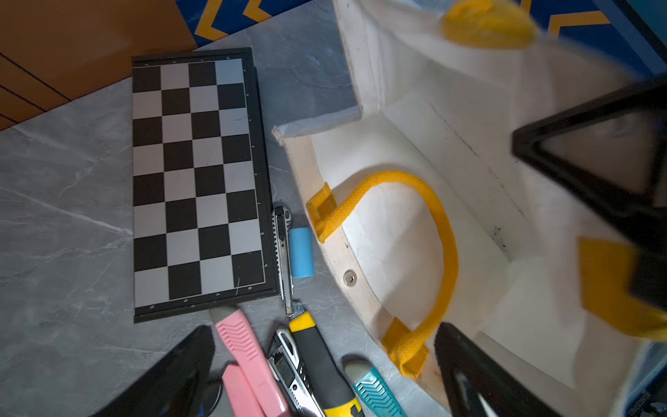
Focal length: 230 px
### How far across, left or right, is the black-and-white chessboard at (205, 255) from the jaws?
The horizontal offset in the image from the tool tip to the black-and-white chessboard at (205, 255) is 142 mm to the left.

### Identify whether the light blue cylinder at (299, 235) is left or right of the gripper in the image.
To center on the light blue cylinder at (299, 235), the arm must translate left.

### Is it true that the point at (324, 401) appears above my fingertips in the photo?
No.

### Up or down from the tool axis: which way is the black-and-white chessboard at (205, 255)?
For pointing at the black-and-white chessboard at (205, 255), the required vertical shift in the gripper's frame is down.

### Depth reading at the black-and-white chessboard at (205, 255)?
From the lens, the black-and-white chessboard at (205, 255) is about 271 mm away.

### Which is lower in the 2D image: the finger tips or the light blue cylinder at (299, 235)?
In the 2D image, the finger tips appear lower than the light blue cylinder at (299, 235).

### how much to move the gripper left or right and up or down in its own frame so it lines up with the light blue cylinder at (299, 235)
To center the light blue cylinder at (299, 235) on the tool axis, the gripper moves 35 mm to the left and 79 mm down.

